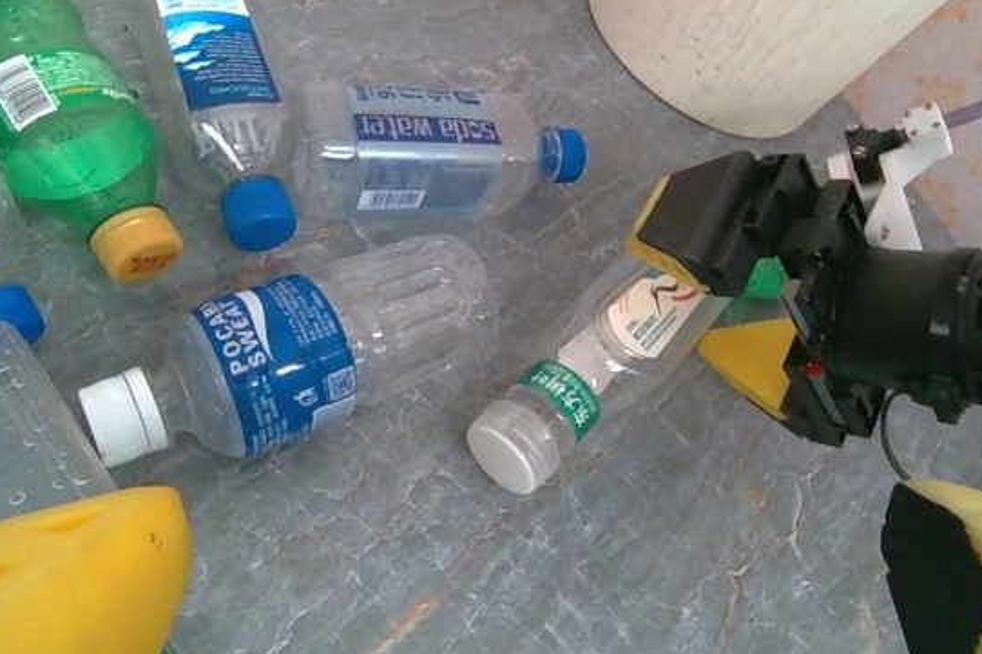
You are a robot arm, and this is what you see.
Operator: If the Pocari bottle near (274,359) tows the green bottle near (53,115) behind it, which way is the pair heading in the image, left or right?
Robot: right
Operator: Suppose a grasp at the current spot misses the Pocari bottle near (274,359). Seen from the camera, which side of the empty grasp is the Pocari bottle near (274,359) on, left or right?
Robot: left
